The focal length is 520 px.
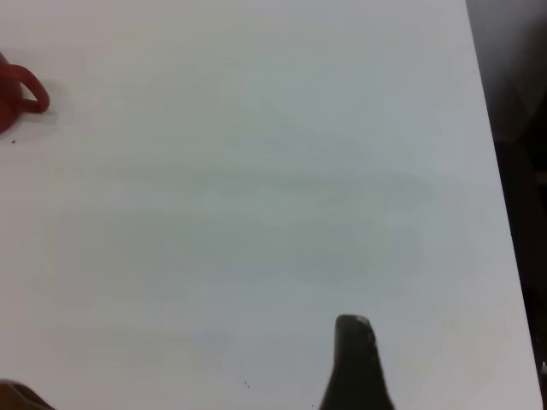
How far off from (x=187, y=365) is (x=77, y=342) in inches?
3.89

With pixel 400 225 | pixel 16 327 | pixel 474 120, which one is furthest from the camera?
pixel 474 120

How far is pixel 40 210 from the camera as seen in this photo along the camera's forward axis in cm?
51.8

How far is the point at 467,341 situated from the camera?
1.533ft

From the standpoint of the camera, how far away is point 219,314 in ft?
1.55

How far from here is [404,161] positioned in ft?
1.84

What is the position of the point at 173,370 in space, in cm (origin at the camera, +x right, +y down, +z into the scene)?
(-8.1, 13.8, 44.7)

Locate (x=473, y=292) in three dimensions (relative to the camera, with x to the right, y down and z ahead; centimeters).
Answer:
(19.1, 7.8, 49.0)

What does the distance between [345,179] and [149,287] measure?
0.23 m

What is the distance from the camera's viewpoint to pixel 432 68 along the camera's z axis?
62.5 centimetres

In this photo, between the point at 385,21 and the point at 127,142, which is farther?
the point at 385,21

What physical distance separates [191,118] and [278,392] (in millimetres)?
306

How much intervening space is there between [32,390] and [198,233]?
0.20 meters

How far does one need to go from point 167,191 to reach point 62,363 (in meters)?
0.19

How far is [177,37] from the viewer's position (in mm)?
638

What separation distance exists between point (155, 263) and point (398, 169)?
0.27m

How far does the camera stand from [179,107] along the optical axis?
587 mm

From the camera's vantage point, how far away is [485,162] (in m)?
0.56

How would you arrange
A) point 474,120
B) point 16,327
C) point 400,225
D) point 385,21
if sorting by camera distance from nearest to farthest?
point 16,327 → point 400,225 → point 474,120 → point 385,21

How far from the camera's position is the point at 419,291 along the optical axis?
0.49 metres

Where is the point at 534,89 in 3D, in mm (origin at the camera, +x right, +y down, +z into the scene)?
(576, -261, 1137)

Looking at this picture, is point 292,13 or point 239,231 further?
point 292,13
